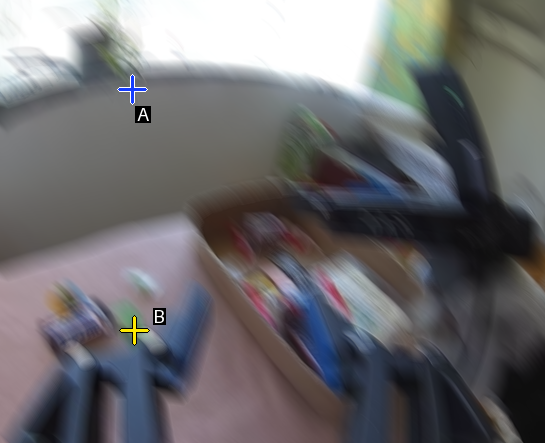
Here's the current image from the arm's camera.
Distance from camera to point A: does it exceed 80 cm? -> No.
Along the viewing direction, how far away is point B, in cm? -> 19.8 cm.
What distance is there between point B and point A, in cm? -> 56.7 cm.
